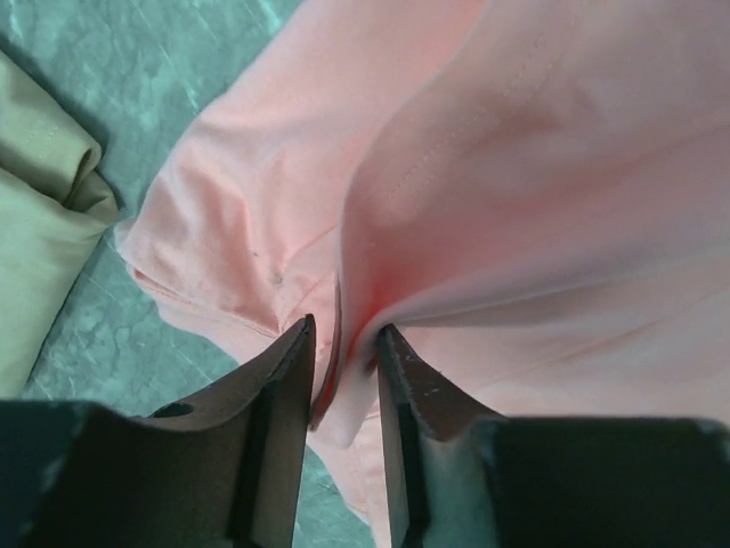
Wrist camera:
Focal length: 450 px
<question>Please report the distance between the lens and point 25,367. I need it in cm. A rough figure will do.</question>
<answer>28 centimetres.</answer>
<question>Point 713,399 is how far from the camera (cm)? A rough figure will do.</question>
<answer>15 centimetres.</answer>
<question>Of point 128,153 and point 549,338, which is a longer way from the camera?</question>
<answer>Point 128,153.</answer>
